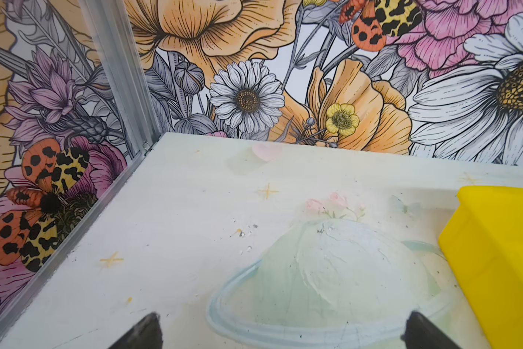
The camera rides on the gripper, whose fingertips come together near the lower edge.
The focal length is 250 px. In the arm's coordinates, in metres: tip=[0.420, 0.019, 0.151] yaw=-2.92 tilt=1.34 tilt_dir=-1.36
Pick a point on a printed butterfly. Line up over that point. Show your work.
Printed butterfly: at (24, 233)
Where the gripper would land: below the image
Offset right in the image ≈ -0.285 m
Offset up in the image ≈ 0.148 m
Image right, in the arm's axes = (cos(yaw), sin(yaw)) = (cos(-2.92), sin(-2.92)) = (-0.976, -0.220)
Image up, in the arm's axes = (-sin(yaw), cos(yaw)) = (0.220, -0.976)
Move = offset right * image right + offset up * image up = -0.285 * (-0.976, -0.220) + 0.148 * (0.220, -0.976) = (0.311, -0.082) m
Target = tip + move = (0.420, 0.019) + (0.311, -0.082) = (0.731, -0.063) m
Distance to move = sqrt(0.311^2 + (-0.082)^2) = 0.322 m
Lined up before the move (within 0.02 m)? 0.322 >= 0.02, so no
